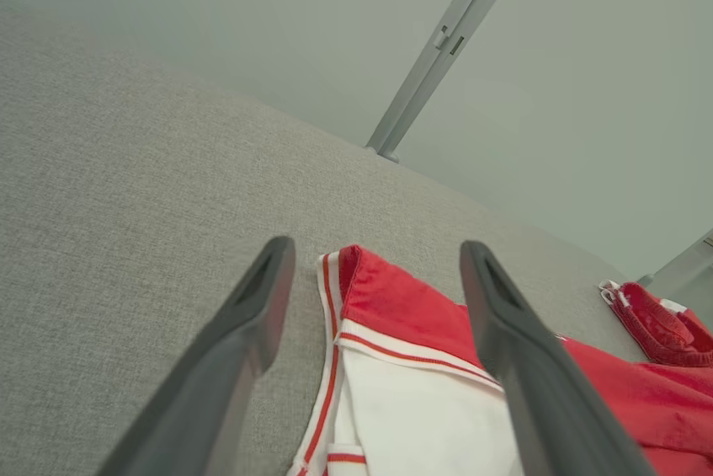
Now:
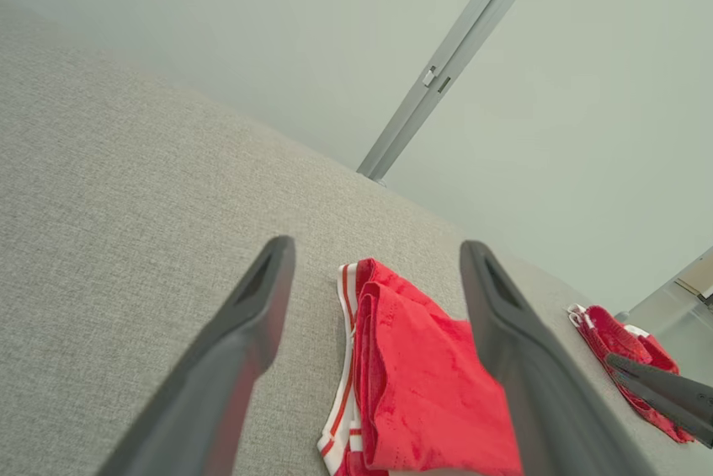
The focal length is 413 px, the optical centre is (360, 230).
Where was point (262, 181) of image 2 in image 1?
[265, 173]
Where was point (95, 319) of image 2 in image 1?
[82, 362]
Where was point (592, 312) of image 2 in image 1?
[626, 288]
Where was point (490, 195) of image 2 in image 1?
[508, 162]
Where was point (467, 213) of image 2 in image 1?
[484, 182]
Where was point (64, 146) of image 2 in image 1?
[38, 154]
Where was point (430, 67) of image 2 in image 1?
[441, 28]
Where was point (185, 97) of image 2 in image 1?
[175, 81]
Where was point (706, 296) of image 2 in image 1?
out of view
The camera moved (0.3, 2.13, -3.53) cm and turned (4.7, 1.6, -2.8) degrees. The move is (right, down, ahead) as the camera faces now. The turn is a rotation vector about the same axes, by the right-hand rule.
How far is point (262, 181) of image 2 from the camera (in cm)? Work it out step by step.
Same point in image 1: (265, 173)
Lens distortion: small
Corrected for the turn = (265, 173) rotated by (-4.7, -1.6, 2.8) degrees = (256, 202)
Parallax in y = 202 - 181 = 21 px
Pixels from centre = 202 - 230 = -28 px
Depth = (focal length * move down - pixels from centre * move ahead) / parallax = (413 * 2.13 - (-28) * (-3.53)) / 21 = (879.69 - 98.84) / 21 = 780.85 / 21 = 37.2 cm
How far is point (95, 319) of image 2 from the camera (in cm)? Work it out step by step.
Same point in image 1: (82, 362)
Lens distortion: small
Corrected for the turn = (82, 362) rotated by (-4.7, -1.6, 2.8) degrees = (49, 389)
Parallax in y = 389 - 319 = 70 px
Pixels from centre = 389 - 230 = 159 px
Depth = (focal length * move down - pixels from centre * move ahead) / parallax = (413 * 2.13 - 159 * (-3.53)) / 70 = (879.69 - (-561.27)) / 70 = 1440.96 / 70 = 20.6 cm
